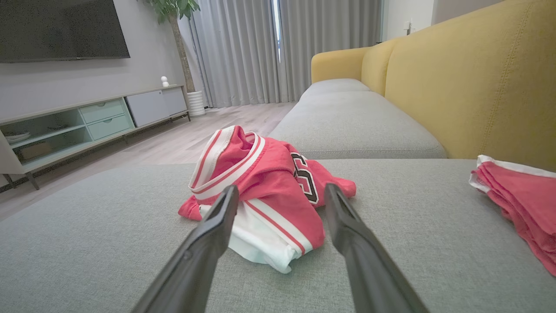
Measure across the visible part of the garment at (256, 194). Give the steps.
Actual size ≈ 16.3 cm
Opposite edges: (198, 160), (324, 235)
Size in pixels = √((324 − 198)² + (235 − 160)²) = 147 px
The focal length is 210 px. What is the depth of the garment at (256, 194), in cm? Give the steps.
Distance from the camera = focal length × actual size ÷ size in pixels = 210 × 16.3 ÷ 147 = 23.3 cm
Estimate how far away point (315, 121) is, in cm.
78.4
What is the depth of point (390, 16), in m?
2.408
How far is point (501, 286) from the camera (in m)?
0.176
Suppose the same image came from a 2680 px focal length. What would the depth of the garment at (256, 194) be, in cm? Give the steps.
Distance from the camera = focal length × actual size ÷ size in pixels = 2680 × 16.3 ÷ 147 = 297.2 cm
